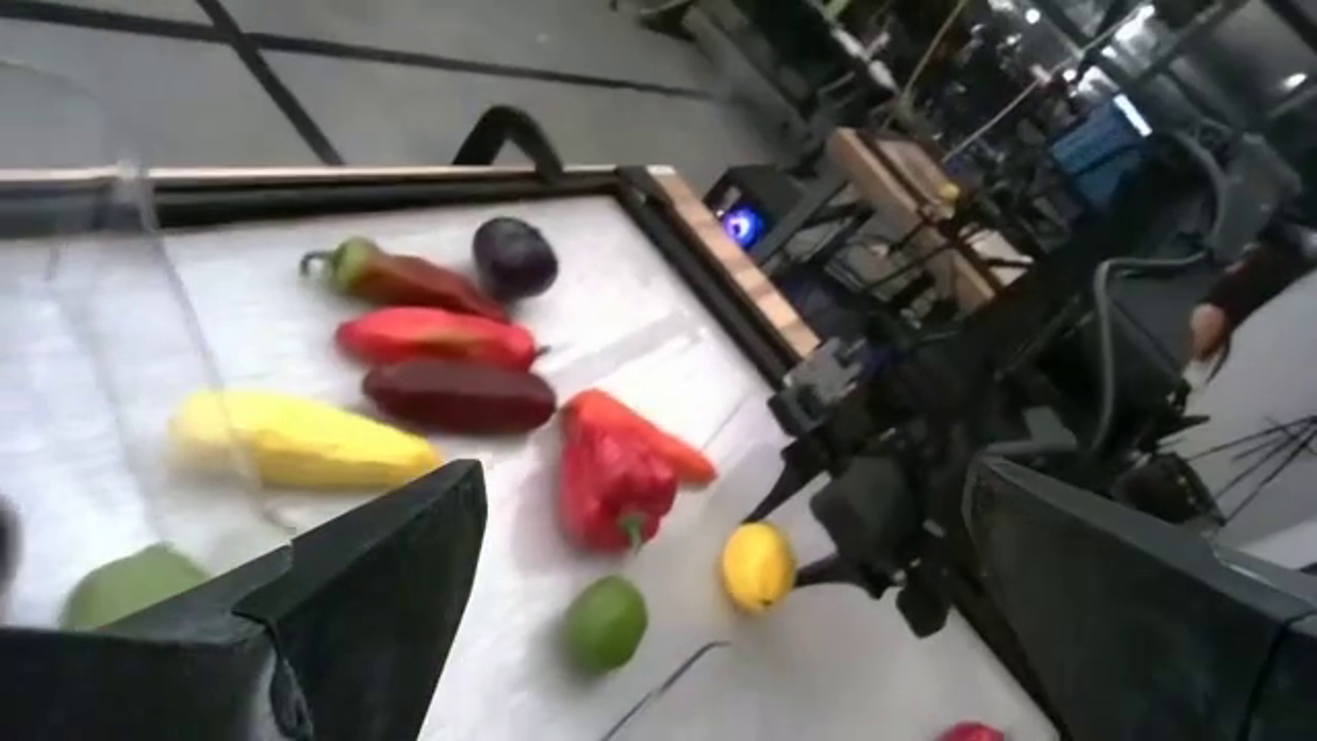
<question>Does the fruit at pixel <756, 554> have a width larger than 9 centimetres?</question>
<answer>No</answer>
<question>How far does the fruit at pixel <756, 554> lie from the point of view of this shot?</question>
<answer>~47.5 centimetres</answer>
